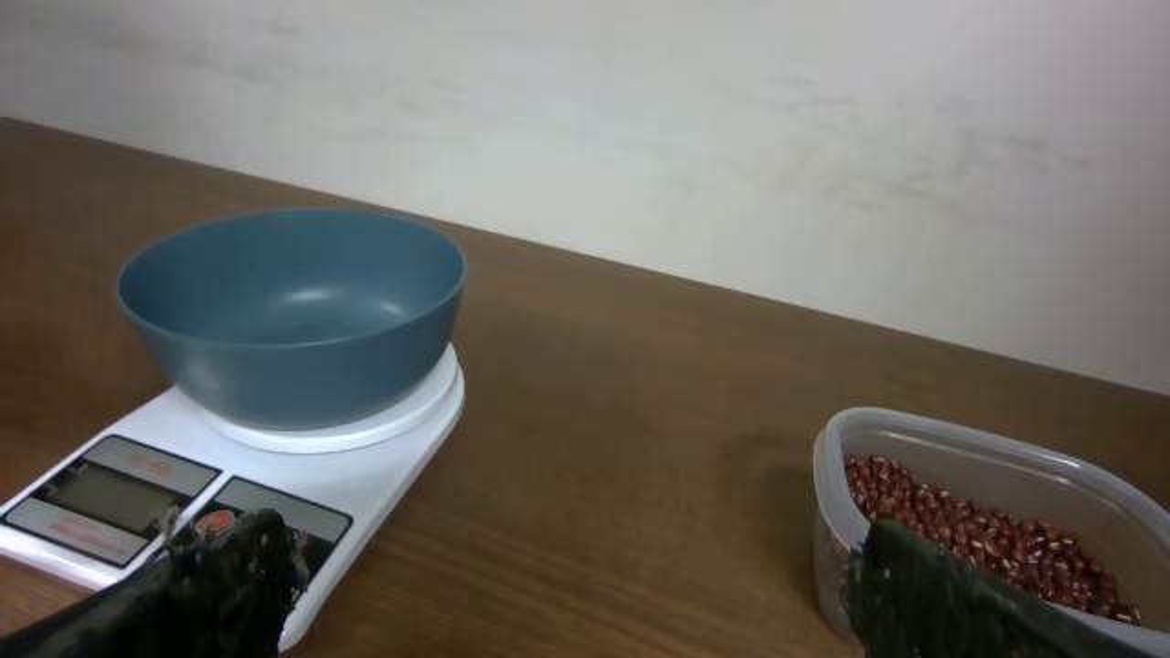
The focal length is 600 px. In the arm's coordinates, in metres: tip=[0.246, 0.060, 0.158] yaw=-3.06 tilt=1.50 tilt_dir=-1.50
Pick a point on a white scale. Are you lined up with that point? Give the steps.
White scale: pixel (172, 456)
Where the gripper would land if lowered straight down: below the image
Error right in the image ≈ -0.188 m
Error up in the image ≈ 0.158 m
Image right, in the arm's axes = (cos(yaw), sin(yaw)) = (cos(-3.06), sin(-3.06)) = (-0.997, -0.082)
Image up, in the arm's axes = (-sin(yaw), cos(yaw)) = (0.082, -0.997)
Move = error right * image right + error up * image up = -0.188 * (-0.997, -0.082) + 0.158 * (0.082, -0.997) = (0.200, -0.142) m
Target = tip + move = (0.246, 0.060) + (0.200, -0.142) = (0.446, -0.082) m
Distance to move = sqrt(0.200^2 + (-0.142)^2) = 0.245 m
Lined up (within 0.02 m)? 0.245 >= 0.02, so no
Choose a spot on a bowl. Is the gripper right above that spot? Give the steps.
Bowl: pixel (289, 304)
Where the gripper would land if lowered straight down: below the image
Error right in the image ≈ -0.176 m
Error up in the image ≈ 0.272 m
Image right, in the arm's axes = (cos(yaw), sin(yaw)) = (cos(-3.06), sin(-3.06)) = (-0.997, -0.082)
Image up, in the arm's axes = (-sin(yaw), cos(yaw)) = (0.082, -0.997)
Move = error right * image right + error up * image up = -0.176 * (-0.997, -0.082) + 0.272 * (0.082, -0.997) = (0.198, -0.257) m
Target = tip + move = (0.246, 0.060) + (0.198, -0.257) = (0.444, -0.197) m
Distance to move = sqrt(0.198^2 + (-0.257)^2) = 0.324 m
Lined up (within 0.02 m)? 0.324 >= 0.02, so no
